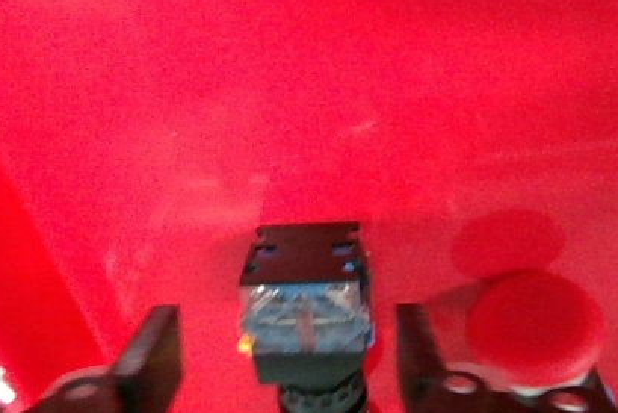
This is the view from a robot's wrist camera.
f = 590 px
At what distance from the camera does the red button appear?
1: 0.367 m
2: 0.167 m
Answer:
2: 0.167 m
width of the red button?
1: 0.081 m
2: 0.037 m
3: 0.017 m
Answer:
2: 0.037 m
